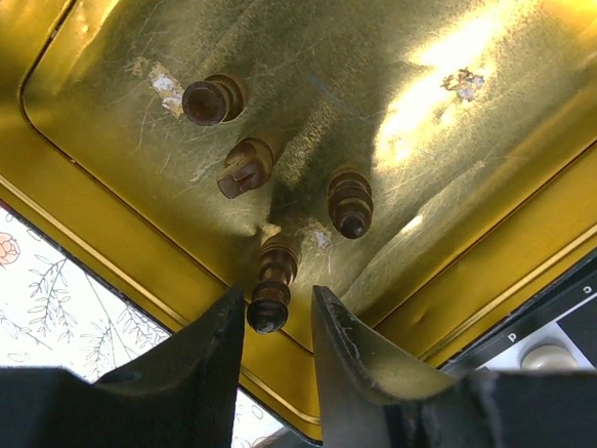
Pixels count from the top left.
depth of pixel x=524, y=217
Use metres. Format: JSON -> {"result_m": 0.159}
What distance is pixel x=153, y=6 from the camera at? Use metres. Format: JSON -> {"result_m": 0.152}
Depth of pixel x=566, y=158 from the viewer? Use metres. Format: JSON -> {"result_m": 0.162}
please estimate depth for pixel x=216, y=166
Use metres. Format: JSON -> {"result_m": 0.170}
